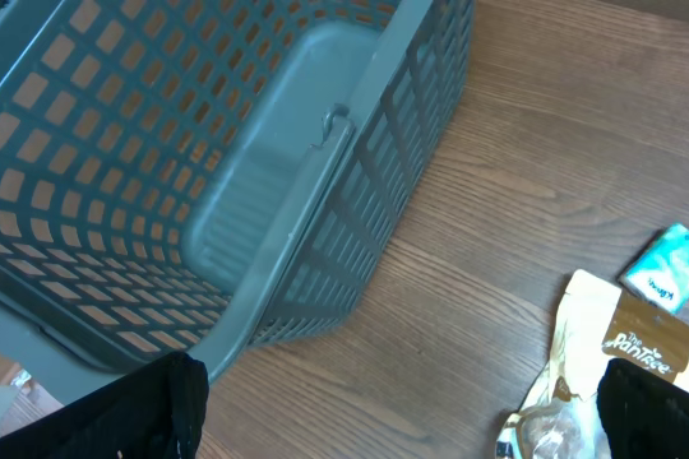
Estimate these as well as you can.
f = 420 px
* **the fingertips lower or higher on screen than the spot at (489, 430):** higher
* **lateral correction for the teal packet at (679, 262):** right
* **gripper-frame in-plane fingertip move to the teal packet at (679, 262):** 0.258 m to the right; 0.120 m down
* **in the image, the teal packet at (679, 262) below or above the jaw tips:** above
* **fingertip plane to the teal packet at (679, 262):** 0.256 m
